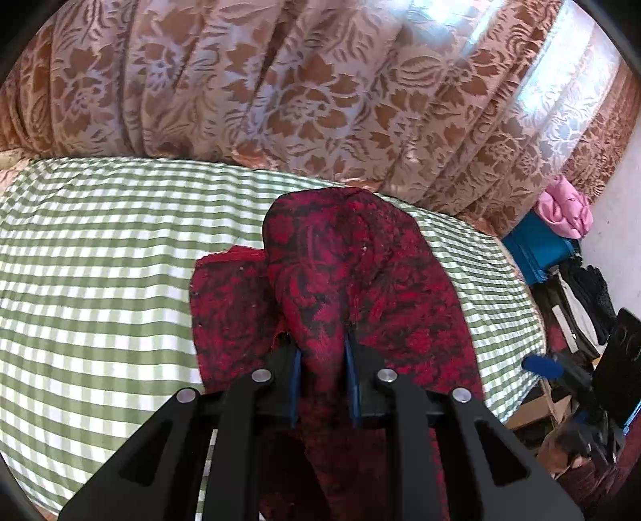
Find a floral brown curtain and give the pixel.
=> 300,88
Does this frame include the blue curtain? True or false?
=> false
